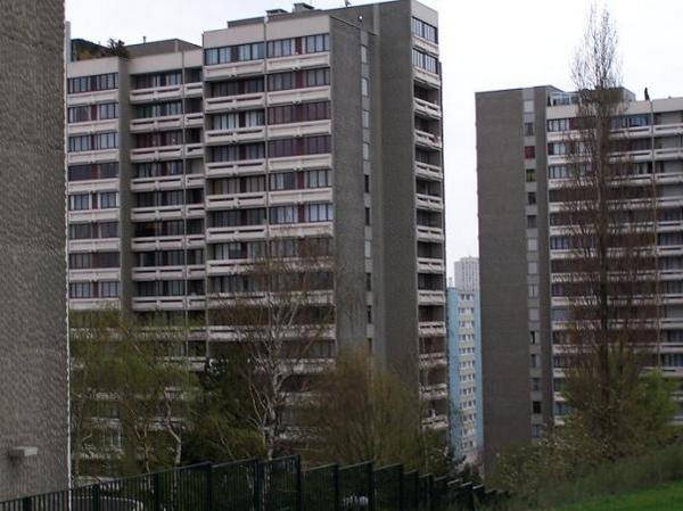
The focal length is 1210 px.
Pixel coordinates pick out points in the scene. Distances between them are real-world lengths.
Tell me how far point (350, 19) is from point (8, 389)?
44135 mm

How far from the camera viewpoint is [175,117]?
2564 inches

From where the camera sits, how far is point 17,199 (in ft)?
78.2

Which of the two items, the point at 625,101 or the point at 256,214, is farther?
the point at 256,214

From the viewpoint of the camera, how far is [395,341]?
62625mm

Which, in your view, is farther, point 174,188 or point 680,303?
point 680,303

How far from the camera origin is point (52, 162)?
24750mm

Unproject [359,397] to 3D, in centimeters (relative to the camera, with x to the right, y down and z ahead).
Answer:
(55, 443, 3778)

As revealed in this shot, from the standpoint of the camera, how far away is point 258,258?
49.4 metres

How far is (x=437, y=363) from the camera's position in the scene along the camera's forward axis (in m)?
61.0

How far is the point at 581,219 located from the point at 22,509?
989 inches

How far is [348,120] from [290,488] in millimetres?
42093

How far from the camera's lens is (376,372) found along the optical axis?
40.3 meters

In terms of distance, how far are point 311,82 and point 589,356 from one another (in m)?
26.7

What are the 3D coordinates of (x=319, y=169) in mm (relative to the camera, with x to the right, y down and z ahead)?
(-1077, -4197, 58875)

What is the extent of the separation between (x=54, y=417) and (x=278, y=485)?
705cm

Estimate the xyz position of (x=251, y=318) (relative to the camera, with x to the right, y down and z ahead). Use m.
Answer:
(-3.41, 2.36, 45.72)

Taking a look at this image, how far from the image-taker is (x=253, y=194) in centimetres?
6106

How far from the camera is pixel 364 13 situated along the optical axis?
212ft

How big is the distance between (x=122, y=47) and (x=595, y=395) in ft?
138

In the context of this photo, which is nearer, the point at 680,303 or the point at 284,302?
the point at 284,302

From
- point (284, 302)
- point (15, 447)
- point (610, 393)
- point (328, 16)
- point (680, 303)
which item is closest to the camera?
point (15, 447)

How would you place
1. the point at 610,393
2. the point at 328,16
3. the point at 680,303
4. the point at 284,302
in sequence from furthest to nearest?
the point at 680,303 → the point at 328,16 → the point at 284,302 → the point at 610,393
